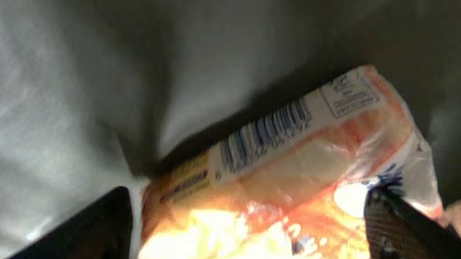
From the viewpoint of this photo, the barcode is 87 mm away.
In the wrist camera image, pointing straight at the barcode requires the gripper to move up.
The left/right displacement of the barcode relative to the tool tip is 7 mm to the right.
